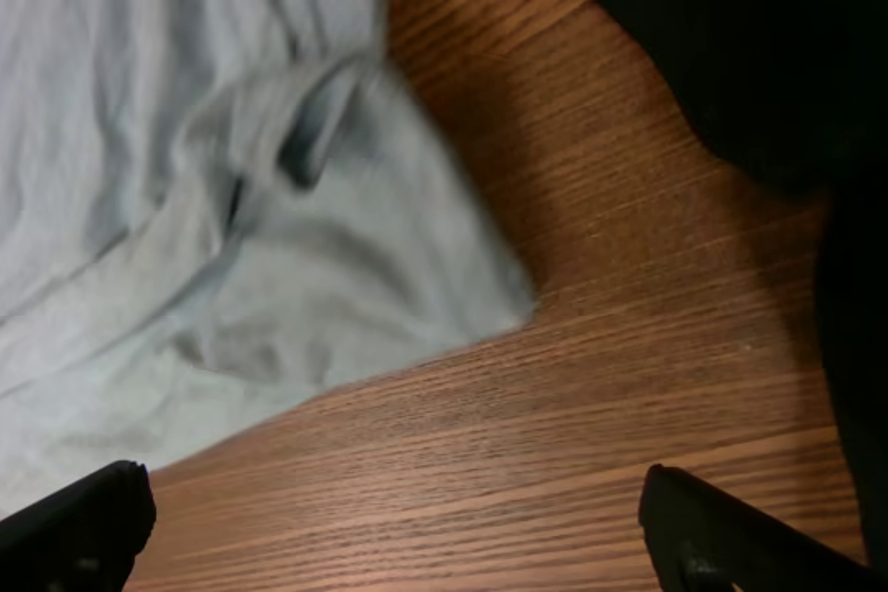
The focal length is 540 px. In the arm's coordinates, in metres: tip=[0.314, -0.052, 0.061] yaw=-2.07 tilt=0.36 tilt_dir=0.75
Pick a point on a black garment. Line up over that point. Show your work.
Black garment: pixel (793, 73)
Going straight down, the gripper lands at: (478, 339)
Error right in the image ≈ 0.061 m
Error up in the image ≈ 0.072 m
Image right, in the arm's axes = (cos(yaw), sin(yaw)) = (cos(-2.07), sin(-2.07)) = (-0.479, -0.878)
Image up, in the arm's axes = (-sin(yaw), cos(yaw)) = (0.878, -0.479)
Move = error right · image right + error up · image up = 0.061 · (-0.479, -0.878) + 0.072 · (0.878, -0.479) = (0.034, -0.088) m
Goal = tip + move = (0.314, -0.052) + (0.034, -0.088) = (0.348, -0.140) m
Distance to move = √(0.034² + (-0.088)²) = 0.094 m
Already lined up (within 0.02 m)? 0.094 ≥ 0.02, so no
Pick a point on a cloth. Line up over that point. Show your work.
Cloth: pixel (188, 237)
Going straight down, the gripper lands at: (478, 339)
Error right in the image ≈ -0.106 m
Error up in the image ≈ 0.022 m
Image right, in the arm's axes = (cos(yaw), sin(yaw)) = (cos(-2.07), sin(-2.07)) = (-0.479, -0.878)
Image up, in the arm's axes = (-sin(yaw), cos(yaw)) = (0.878, -0.479)
Move = error right · image right + error up · image up = -0.106 · (-0.479, -0.878) + 0.022 · (0.878, -0.479) = (0.070, 0.083) m
Goal = tip + move = (0.314, -0.052) + (0.070, 0.083) = (0.384, 0.031) m
Distance to move = √(0.070² + 0.083²) = 0.109 m
Already lined up (within 0.02 m)? 0.109 ≥ 0.02, so no
